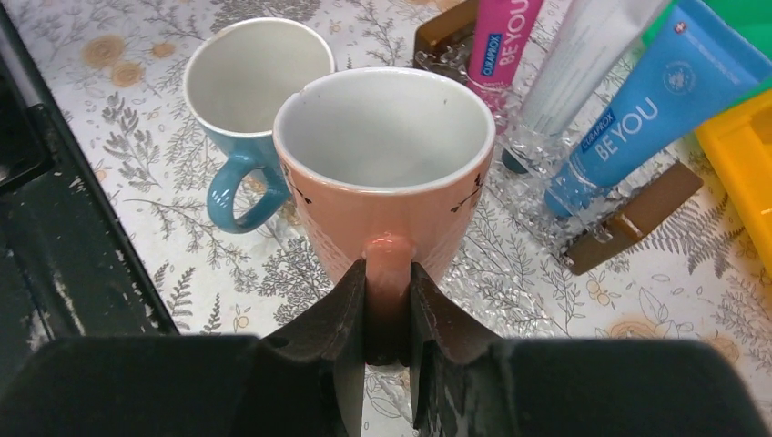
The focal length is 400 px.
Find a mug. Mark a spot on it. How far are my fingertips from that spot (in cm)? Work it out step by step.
Where the fingertips would meet: pixel (387, 271), depth ≈ 14.9 cm
Mug: pixel (384, 129), depth ≈ 18.1 cm
Ahead = object depth − fingertip depth = 18.1 − 14.9 = 3.2 cm
Right of the fingertips ≈ -0.2 cm
Down from the fingertips ≈ -6.1 cm
Total distance = √(ahead² + right² + down²) = √(3.2² + (-0.2)² + (-6.1)²) = 6.9 cm
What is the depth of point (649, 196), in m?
0.213
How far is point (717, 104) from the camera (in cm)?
15.8
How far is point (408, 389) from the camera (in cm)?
24.8
